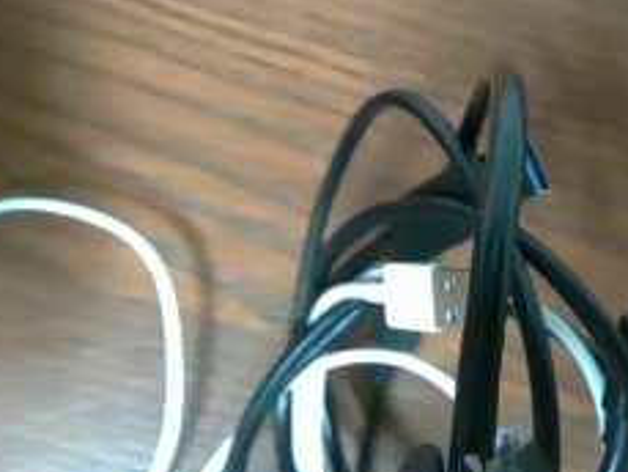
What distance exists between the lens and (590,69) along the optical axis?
274 mm

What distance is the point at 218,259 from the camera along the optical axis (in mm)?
276

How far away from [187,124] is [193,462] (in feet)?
0.33

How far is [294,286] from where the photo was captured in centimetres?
27.2

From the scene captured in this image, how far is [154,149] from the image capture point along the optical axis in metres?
0.28

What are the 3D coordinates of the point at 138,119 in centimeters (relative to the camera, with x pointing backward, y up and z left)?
(-28.4, 3.6, 5.2)

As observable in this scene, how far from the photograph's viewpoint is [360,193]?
275 millimetres

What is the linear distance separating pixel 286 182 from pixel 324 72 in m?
0.04

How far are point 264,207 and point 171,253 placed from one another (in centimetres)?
3.1

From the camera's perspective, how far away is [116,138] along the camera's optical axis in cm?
28.4

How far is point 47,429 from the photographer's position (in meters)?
0.27

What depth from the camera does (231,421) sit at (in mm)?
269

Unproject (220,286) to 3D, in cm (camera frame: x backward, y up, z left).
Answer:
(-27.5, -1.5, 2.7)

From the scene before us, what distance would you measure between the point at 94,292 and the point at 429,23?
0.13 meters

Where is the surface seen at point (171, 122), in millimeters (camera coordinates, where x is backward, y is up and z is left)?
(-283, 35, 42)

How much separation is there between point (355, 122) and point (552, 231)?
0.07m

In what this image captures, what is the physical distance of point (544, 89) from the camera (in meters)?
0.28

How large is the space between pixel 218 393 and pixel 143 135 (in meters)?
0.08
